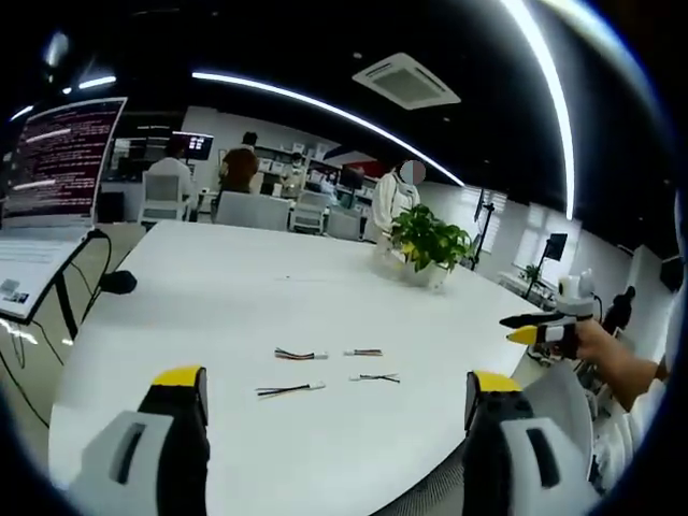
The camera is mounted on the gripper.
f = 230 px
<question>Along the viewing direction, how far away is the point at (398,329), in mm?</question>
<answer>~534 millimetres.</answer>
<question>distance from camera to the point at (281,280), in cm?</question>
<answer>~63.0 centimetres.</answer>
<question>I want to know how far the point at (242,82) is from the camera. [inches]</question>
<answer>~103.1 inches.</answer>
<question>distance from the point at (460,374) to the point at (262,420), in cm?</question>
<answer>~39.7 centimetres.</answer>
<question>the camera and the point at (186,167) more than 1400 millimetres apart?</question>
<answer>Yep.</answer>
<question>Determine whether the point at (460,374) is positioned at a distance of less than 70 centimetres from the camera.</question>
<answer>Yep.</answer>
